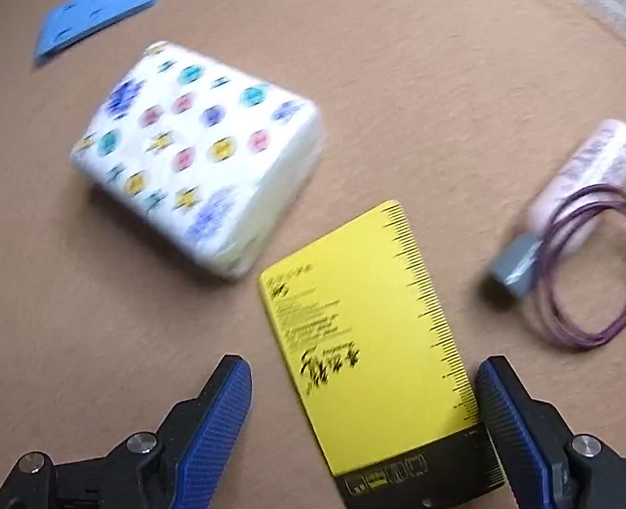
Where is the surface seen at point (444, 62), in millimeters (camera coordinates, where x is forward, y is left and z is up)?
(136, -48, 73)

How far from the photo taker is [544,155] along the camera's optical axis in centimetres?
12.3

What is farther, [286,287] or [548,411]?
[286,287]

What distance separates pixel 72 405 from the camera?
5.33 inches

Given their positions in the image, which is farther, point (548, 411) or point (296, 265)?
point (296, 265)

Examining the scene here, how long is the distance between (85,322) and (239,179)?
8.9 centimetres

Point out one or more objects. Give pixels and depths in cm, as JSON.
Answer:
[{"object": "patterned tissue pack", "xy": [201, 154], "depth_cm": 10.9}, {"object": "blue flat plate", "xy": [101, 8], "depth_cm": 16.8}, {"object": "pink tube", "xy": [591, 166], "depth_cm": 10.3}, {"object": "tan mat", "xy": [426, 60], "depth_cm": 13.7}]

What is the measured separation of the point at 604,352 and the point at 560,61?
0.373ft

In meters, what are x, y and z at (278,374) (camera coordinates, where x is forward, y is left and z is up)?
(0.125, 0.011, -0.038)

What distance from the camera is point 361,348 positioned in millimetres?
120

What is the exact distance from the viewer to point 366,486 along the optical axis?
11.3 cm

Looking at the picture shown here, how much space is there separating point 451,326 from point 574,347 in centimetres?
4.3

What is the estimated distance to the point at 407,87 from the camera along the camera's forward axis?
0.136 m

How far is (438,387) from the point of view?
0.113 metres

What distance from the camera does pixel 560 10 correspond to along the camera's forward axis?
0.133 meters

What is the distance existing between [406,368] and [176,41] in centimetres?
16.2

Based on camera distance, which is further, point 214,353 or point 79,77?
point 79,77

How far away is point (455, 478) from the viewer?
0.107 meters
